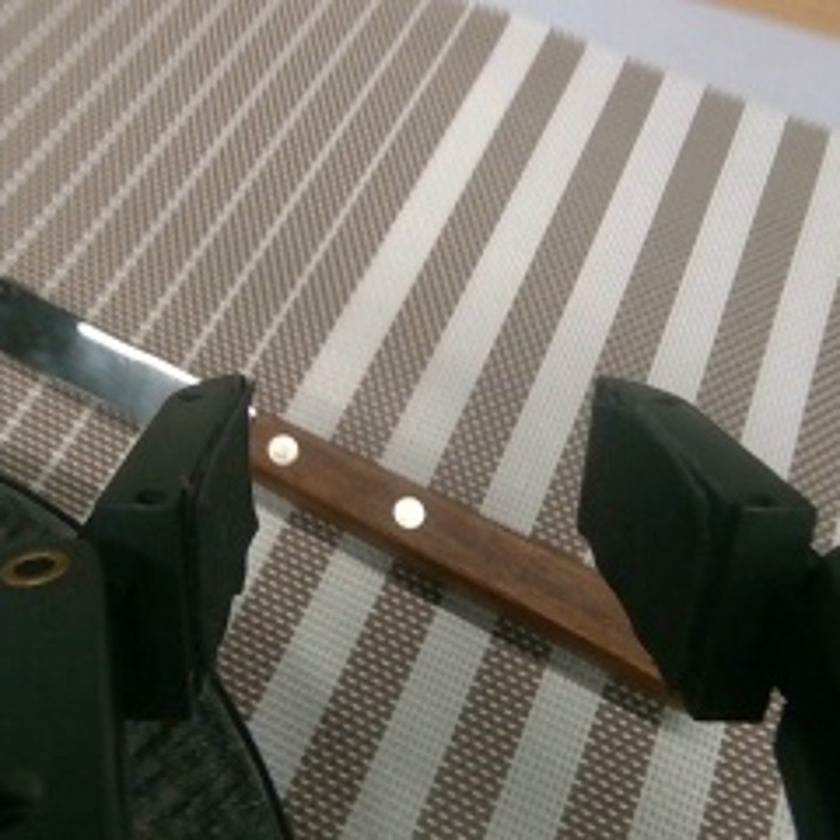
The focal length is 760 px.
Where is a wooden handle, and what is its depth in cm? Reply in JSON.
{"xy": [547, 593], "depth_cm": 13.7}
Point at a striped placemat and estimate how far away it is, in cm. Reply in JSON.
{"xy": [383, 201], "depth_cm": 18.3}
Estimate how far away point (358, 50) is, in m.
0.204
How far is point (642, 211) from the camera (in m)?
0.184
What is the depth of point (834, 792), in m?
0.065
